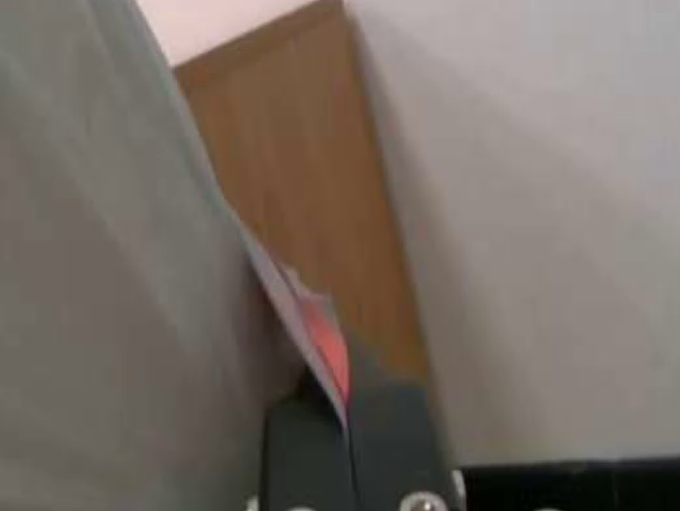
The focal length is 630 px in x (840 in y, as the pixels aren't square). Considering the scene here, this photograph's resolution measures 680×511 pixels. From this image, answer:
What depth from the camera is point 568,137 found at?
0.537 m

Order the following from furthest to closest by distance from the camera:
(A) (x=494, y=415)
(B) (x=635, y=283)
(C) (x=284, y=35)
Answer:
(A) (x=494, y=415) > (B) (x=635, y=283) > (C) (x=284, y=35)

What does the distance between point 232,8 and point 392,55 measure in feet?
0.530

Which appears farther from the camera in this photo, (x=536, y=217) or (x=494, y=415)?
(x=494, y=415)

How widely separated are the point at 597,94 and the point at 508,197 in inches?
3.75

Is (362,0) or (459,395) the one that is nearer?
(362,0)

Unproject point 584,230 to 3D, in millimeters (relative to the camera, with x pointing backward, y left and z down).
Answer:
(-555, -208, -16)

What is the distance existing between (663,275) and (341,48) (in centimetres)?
30.7

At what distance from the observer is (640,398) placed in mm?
583

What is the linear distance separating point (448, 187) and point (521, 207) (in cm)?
6.5

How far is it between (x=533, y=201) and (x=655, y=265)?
0.106 m

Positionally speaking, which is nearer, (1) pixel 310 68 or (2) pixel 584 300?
(1) pixel 310 68

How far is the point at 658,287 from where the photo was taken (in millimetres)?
547

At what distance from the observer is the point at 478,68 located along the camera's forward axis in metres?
0.545

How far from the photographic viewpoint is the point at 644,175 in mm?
525

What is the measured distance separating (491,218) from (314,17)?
0.677 ft

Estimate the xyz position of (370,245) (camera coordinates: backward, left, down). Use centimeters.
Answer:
(-56.7, -2.6, -0.7)

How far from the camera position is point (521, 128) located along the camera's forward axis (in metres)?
0.548

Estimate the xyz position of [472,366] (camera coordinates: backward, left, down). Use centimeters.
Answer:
(-63.3, -13.0, 8.2)

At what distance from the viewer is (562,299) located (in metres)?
0.581

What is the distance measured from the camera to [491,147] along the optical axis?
56.3 centimetres

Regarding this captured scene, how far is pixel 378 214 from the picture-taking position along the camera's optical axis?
58.7cm

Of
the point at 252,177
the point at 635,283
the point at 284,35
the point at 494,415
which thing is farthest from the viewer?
the point at 494,415
